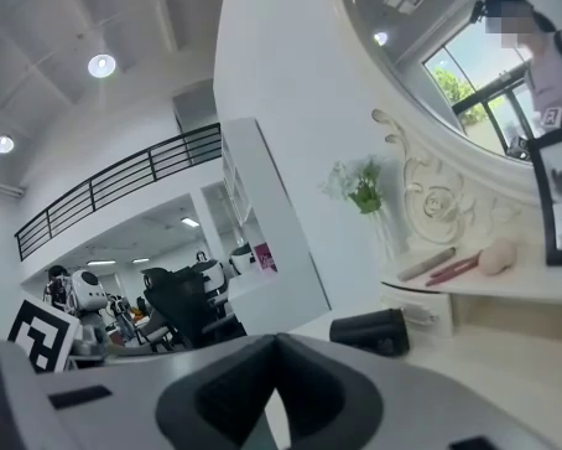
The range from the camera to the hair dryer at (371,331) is 23.0 centimeters.
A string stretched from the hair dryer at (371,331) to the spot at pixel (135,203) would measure 411.7 centimeters.
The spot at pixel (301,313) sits 116.6 centimeters from the camera.
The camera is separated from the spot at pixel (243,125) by 129.3 centimeters.
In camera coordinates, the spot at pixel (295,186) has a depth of 109.1 centimeters.
